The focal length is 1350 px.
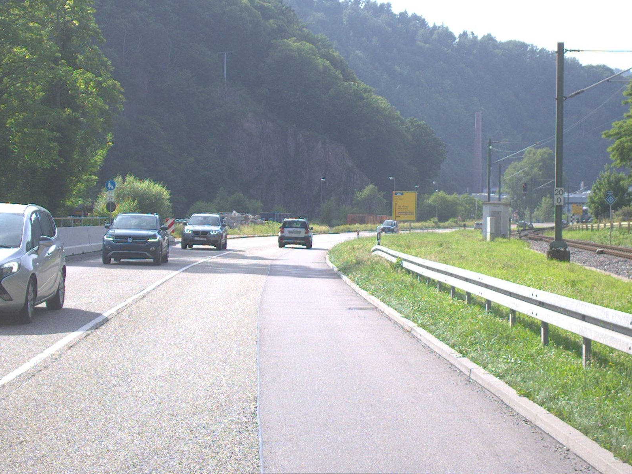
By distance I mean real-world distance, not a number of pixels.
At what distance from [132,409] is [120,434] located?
4.04 feet

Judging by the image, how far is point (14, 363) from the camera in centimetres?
1391

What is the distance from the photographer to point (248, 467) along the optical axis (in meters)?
8.33

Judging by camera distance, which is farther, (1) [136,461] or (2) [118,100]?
(2) [118,100]

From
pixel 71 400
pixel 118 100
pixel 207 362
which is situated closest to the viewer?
pixel 71 400

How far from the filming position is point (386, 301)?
23.8 metres

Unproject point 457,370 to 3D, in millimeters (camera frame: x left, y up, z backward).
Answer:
(-1420, -1334, -13617)

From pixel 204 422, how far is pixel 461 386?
310 centimetres

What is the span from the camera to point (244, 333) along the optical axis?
699 inches

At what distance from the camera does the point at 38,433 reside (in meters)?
9.56

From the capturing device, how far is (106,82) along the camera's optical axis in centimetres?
6085

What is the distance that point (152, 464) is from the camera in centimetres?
844

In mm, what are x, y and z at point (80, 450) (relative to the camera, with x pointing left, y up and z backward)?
(1539, -1388, -8835)

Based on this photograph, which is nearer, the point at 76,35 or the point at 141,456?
the point at 141,456

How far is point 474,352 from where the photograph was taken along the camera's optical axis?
46.9 feet

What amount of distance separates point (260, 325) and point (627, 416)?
10.1m

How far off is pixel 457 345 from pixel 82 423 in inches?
248

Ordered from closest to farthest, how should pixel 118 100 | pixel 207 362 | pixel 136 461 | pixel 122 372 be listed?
1. pixel 136 461
2. pixel 122 372
3. pixel 207 362
4. pixel 118 100

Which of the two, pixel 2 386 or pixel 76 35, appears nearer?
pixel 2 386

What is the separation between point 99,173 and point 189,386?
58.9m

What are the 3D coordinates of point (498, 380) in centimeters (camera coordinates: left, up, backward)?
(-164, -128, -1215)

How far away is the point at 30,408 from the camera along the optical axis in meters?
10.8

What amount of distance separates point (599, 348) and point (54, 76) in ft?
166
